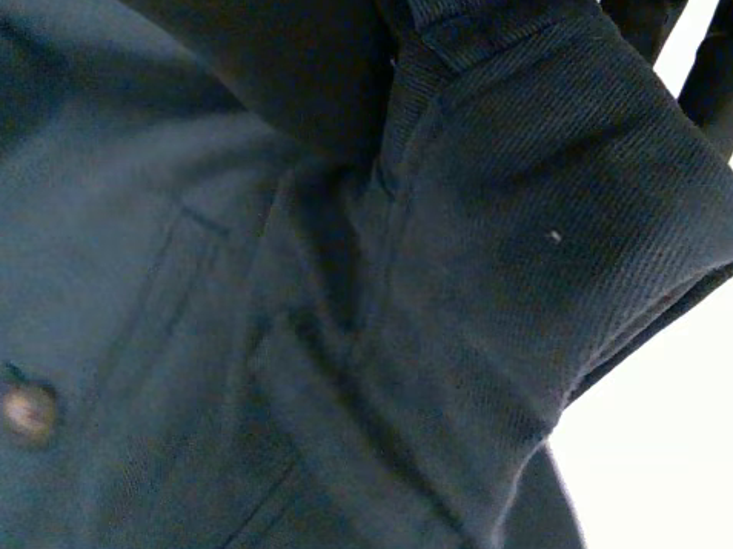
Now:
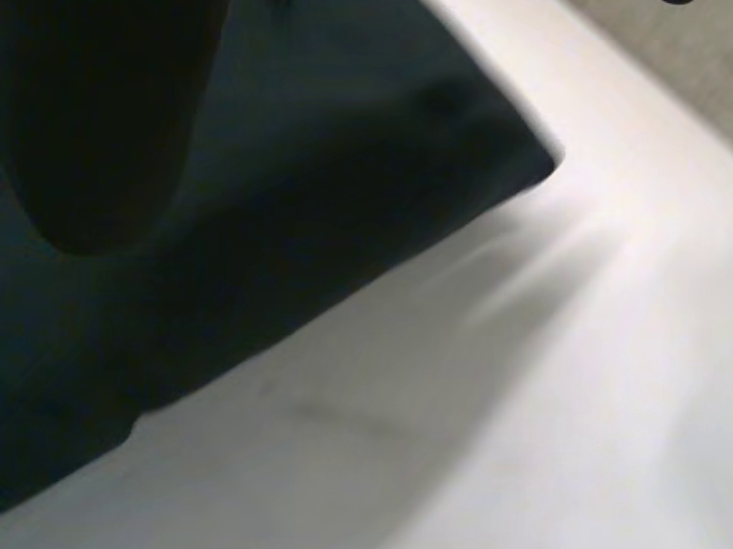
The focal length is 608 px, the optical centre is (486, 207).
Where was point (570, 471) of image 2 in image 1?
out of view
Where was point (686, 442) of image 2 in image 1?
out of view
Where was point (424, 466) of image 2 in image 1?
out of view
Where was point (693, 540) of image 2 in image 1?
out of view
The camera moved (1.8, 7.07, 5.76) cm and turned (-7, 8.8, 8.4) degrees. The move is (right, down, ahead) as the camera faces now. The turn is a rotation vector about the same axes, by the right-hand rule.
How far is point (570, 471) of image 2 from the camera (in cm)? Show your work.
Match in image 1: out of view, so can't triangulate
Depth ≈ 20.7 cm
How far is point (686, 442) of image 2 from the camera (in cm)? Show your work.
Match in image 1: out of view, so can't triangulate
Depth ≈ 24.7 cm
